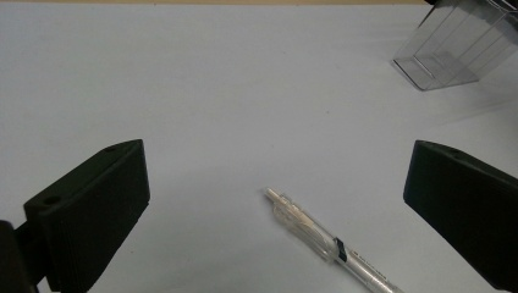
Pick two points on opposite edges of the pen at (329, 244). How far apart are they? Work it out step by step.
True size ≈ 1.6 cm
Edge pixels: (321, 256), (336, 237)
Size in the image = √((336 - 321)² + (256 - 237)²) = 24 px
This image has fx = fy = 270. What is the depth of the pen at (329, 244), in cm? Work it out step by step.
Depth = focal length · true size / size in the image = 270 · 1.6 / 24 = 18.0 cm
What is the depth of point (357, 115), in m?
0.260
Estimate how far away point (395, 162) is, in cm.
23.1
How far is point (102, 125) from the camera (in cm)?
19.3
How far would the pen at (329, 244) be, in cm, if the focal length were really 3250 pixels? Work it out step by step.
Depth = focal length · true size / size in the image = 3250 · 1.6 / 24 = 216.7 cm
